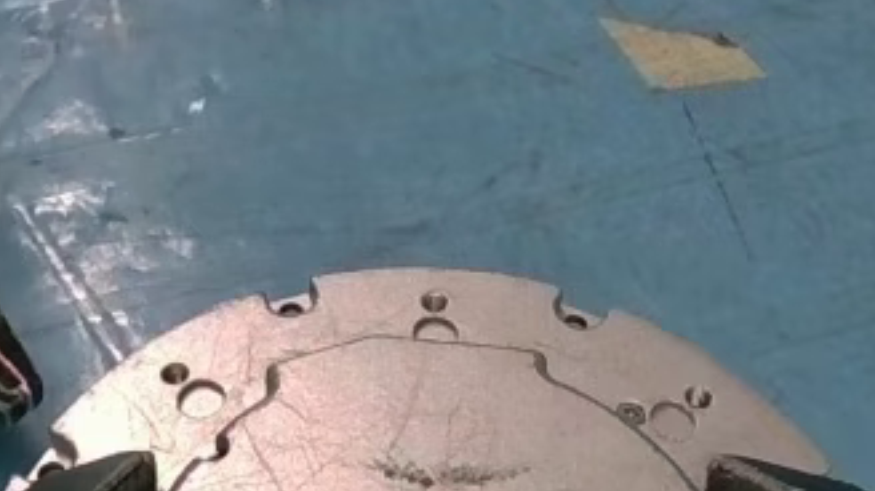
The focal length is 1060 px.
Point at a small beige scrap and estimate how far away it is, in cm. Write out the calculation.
Position in the image: (681, 54)
Endpoints: (623, 51), (765, 75)
Apparent size = sqrt((765 - 623)**2 + (75 - 51)**2) = 144 px
Actual size ~ 2.8 cm
Depth = focal length * actual size / apparent size = 1060 * 2.8 / 144 = 20.6 cm
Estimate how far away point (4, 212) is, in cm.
19.4
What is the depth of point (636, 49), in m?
0.21
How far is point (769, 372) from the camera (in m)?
0.17
